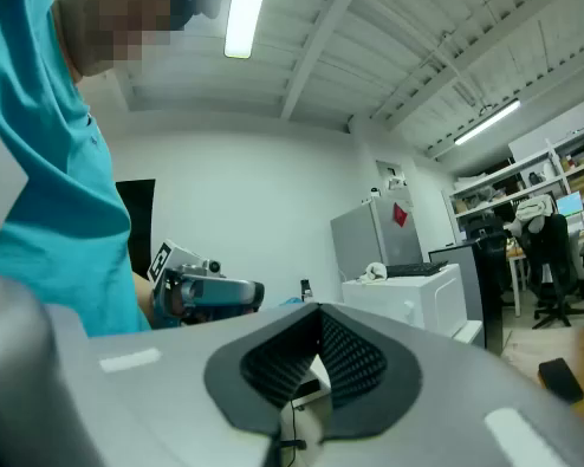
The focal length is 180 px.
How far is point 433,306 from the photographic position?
50.5 cm

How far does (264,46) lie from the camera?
4.135ft

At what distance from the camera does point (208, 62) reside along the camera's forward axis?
1.35 metres

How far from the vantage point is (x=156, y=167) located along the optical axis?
1.57m
